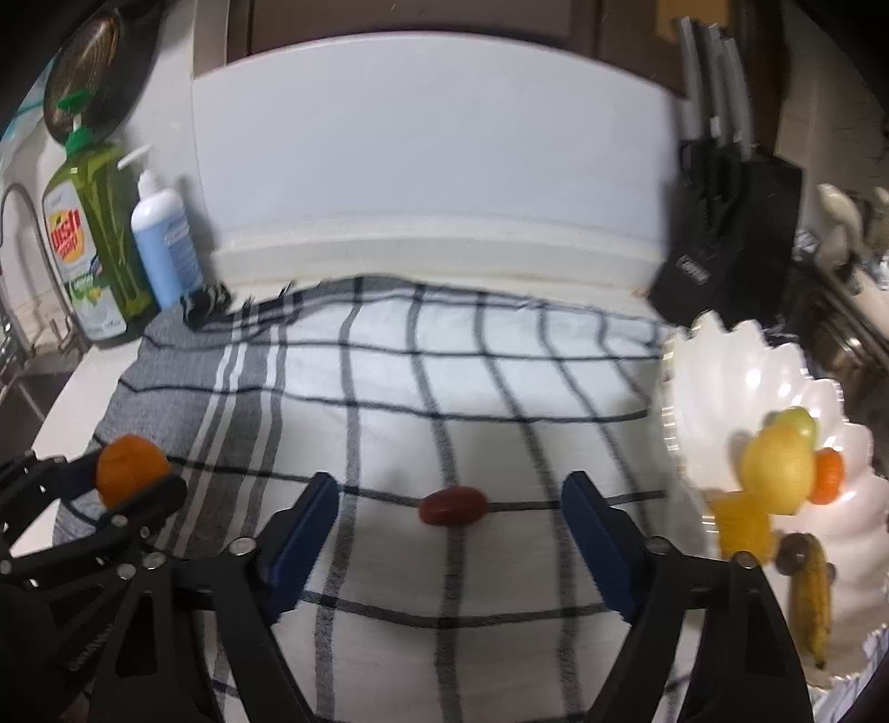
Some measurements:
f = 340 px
In real life, the small red grape tomato is about three centimetres long.
Of the small red grape tomato and the white scalloped bowl, the one farther from the camera is the white scalloped bowl.
The white scalloped bowl located at (722, 377) and the cloth located at (444, 361) are twenty-two centimetres apart.
Taking depth into account, the white wall panel located at (434, 166) and the small red grape tomato located at (453, 505) are twenty-nine centimetres apart.
